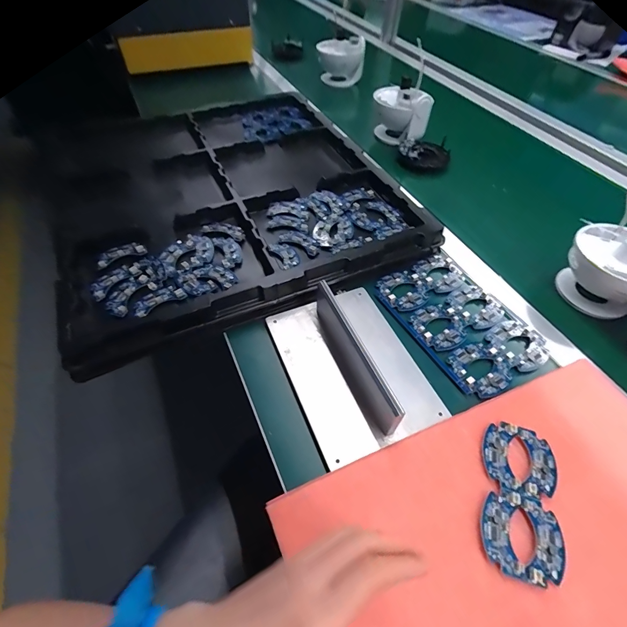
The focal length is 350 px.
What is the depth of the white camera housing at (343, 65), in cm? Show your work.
Endpoints: (340, 38), (340, 87)
Physical size ≈ 13.6 cm
Size in the image = 87 − 38 = 49 px
Distance from the camera = focal length × physical size ÷ size in the image = 350 × 13.6 ÷ 49 = 97.1 cm
